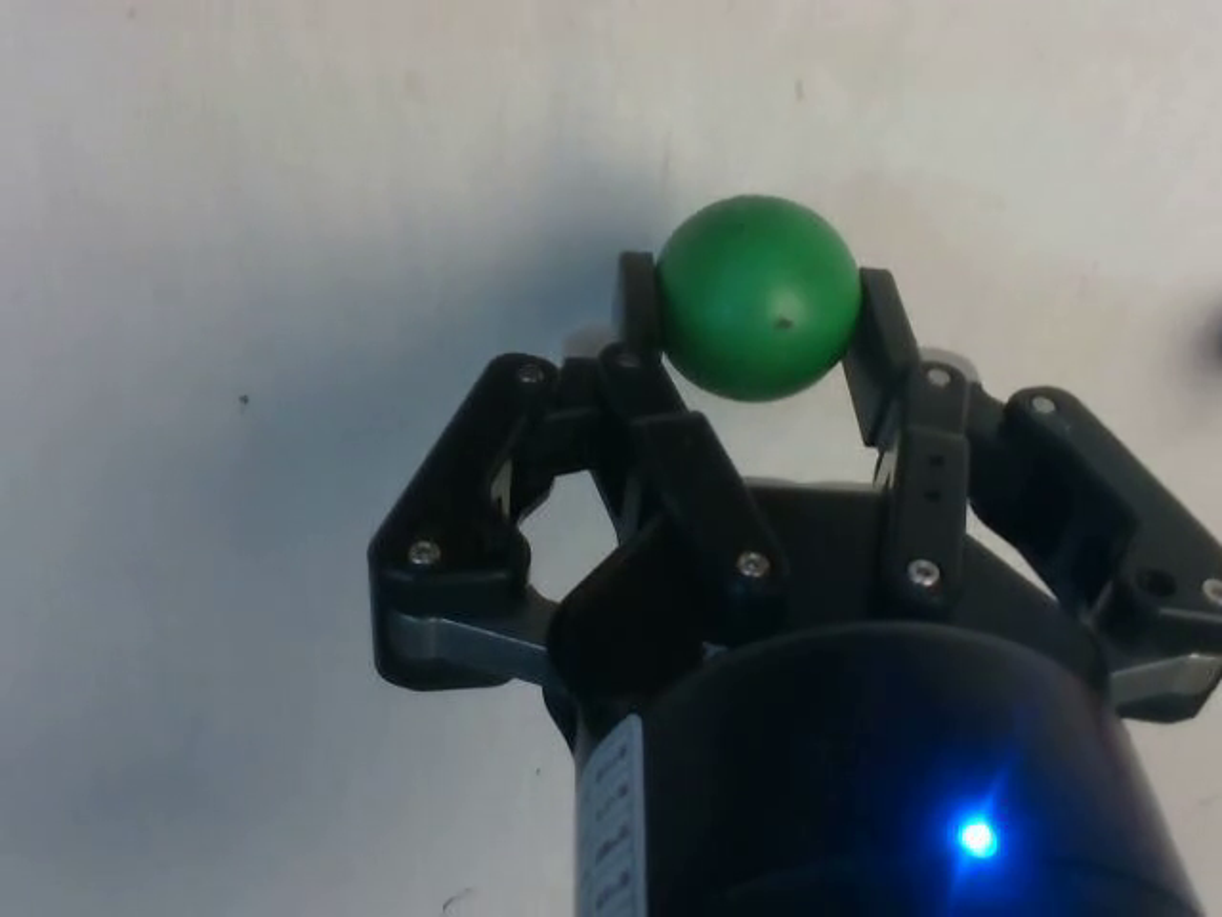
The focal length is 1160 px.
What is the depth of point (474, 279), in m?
0.305
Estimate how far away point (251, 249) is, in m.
0.293
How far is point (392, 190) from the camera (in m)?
0.289
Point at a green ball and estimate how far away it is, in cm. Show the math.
Position in the image: (757, 276)
Edge pixels: (753, 195), (767, 401)
Apparent size = sqrt((767 - 753)**2 + (401 - 195)**2) = 206 px
Real size ~ 3.8 cm
Distance from the camera = focal length * real size / apparent size = 1160 * 3.8 / 206 = 21.4 cm
